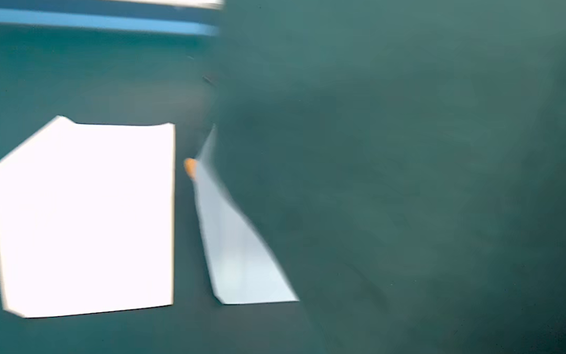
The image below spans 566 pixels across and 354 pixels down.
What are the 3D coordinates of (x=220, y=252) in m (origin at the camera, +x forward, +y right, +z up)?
(0.335, -0.060, -0.069)

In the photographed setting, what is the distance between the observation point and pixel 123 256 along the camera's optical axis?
318 mm

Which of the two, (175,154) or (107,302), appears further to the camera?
(175,154)

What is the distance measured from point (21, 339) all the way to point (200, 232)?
0.158 metres

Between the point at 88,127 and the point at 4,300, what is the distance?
0.190m

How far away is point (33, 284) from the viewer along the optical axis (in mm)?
288

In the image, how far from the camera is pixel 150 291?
30.4 cm

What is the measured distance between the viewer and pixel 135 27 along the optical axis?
531mm

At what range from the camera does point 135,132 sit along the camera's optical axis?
1.344 feet

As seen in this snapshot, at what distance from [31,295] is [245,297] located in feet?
0.572

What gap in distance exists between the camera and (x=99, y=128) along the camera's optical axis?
40.4 centimetres

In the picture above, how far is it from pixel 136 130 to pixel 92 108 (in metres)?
0.063

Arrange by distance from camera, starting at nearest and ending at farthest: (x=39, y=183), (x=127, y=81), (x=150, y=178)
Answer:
(x=39, y=183) → (x=150, y=178) → (x=127, y=81)

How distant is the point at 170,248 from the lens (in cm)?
33.1

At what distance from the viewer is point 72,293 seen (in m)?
0.291

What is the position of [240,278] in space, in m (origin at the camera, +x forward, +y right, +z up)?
(0.326, -0.040, -0.089)

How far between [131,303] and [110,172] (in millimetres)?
139

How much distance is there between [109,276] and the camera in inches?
12.01

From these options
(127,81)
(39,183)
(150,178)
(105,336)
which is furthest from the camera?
(127,81)

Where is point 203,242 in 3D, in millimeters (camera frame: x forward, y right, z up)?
(343, -78, -60)

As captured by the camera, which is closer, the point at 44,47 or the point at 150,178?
the point at 150,178

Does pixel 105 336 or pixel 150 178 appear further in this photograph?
pixel 150 178

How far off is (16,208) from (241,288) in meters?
0.204
